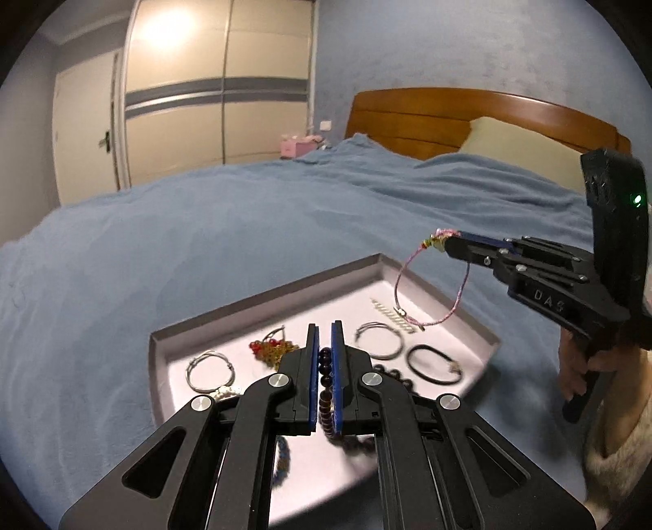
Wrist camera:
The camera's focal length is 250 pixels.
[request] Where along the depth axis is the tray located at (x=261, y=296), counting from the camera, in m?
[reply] 0.252
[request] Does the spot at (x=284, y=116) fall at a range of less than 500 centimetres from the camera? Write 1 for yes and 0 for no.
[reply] 1
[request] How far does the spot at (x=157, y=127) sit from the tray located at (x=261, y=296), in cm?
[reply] 220.4
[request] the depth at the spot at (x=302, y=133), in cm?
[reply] 224.8
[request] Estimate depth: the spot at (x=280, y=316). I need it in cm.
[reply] 27.1
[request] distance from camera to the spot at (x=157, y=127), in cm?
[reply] 150.1
